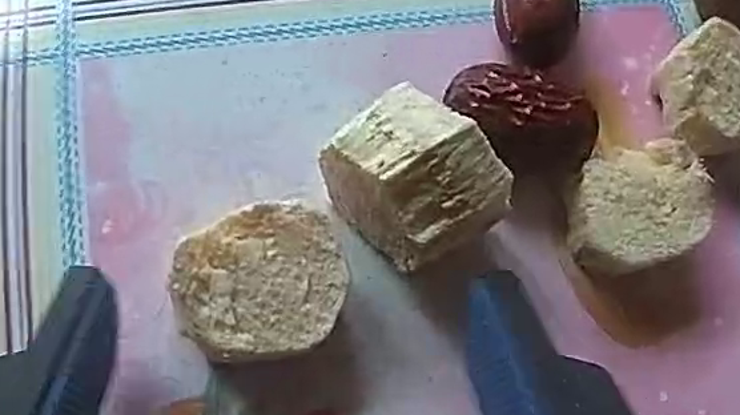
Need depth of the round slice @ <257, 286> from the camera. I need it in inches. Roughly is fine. 5 inches.
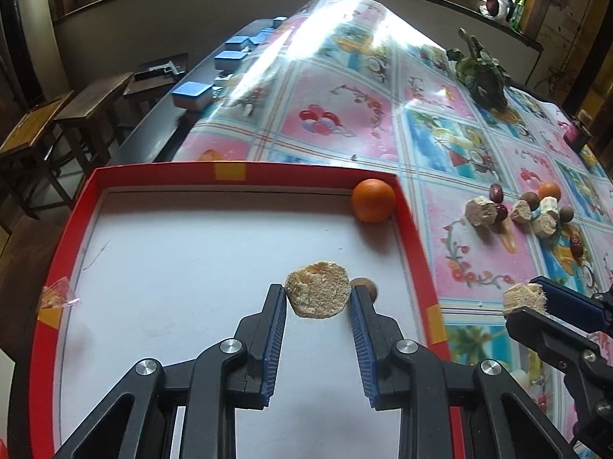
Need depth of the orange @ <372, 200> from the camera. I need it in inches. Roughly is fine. 8 inches.
